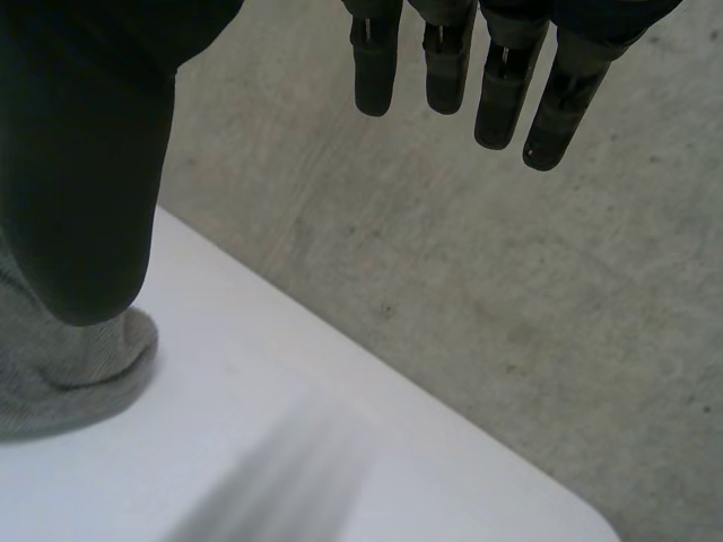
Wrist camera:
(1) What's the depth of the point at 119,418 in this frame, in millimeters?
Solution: 354
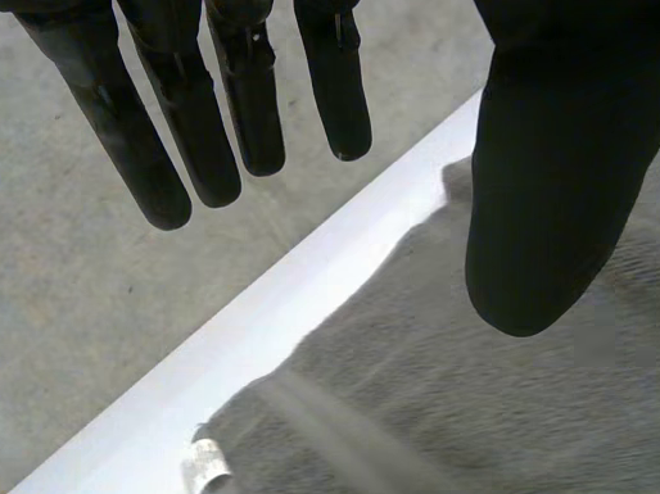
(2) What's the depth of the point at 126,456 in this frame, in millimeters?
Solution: 472
